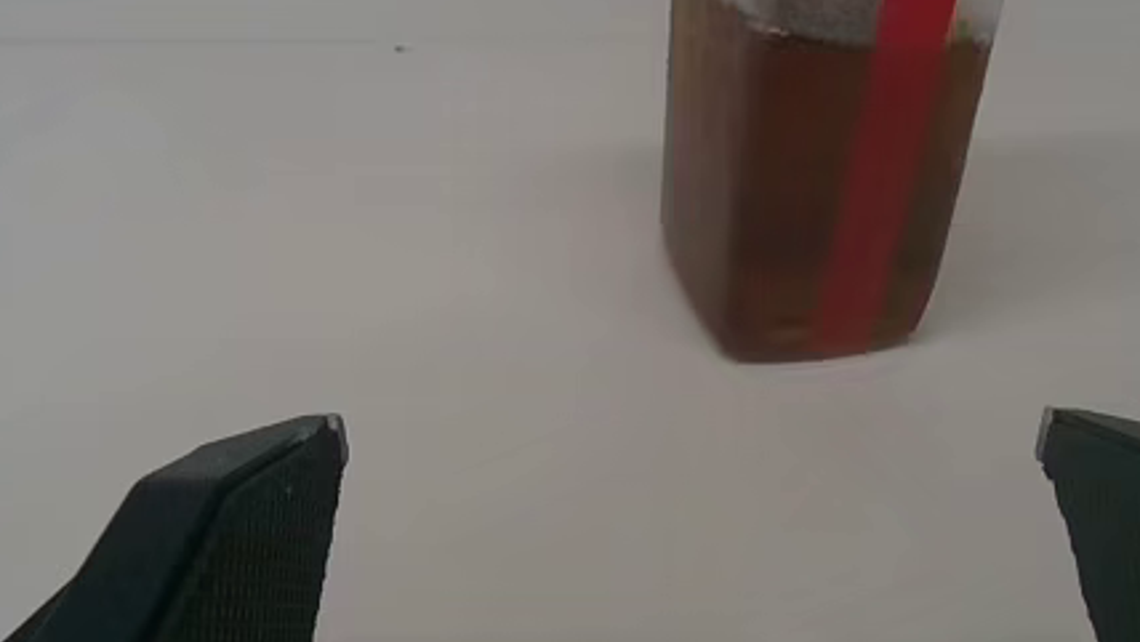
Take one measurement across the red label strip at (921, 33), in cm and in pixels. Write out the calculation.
Actual size ≈ 1.1 cm
Edge pixels: (880, 26), (946, 38)
Apparent size = √((946 − 880)² + (38 − 26)²) = 67 px
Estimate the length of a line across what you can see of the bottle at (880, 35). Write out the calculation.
Actual size ≈ 5.6 cm
Edge pixels: (673, 24), (992, 41)
Apparent size = √((992 − 673)² + (41 − 24)²) = 319 px
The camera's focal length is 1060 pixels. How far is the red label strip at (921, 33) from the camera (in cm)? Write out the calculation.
Depth = focal length × actual size / apparent size = 1060 × 1.1 / 67 = 17.4 cm
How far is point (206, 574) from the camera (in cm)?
6.9
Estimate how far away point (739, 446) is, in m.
0.187
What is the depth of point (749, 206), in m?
0.184
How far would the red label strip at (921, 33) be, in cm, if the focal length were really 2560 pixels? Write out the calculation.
Depth = focal length × actual size / apparent size = 2560 × 1.1 / 67 = 42.0 cm
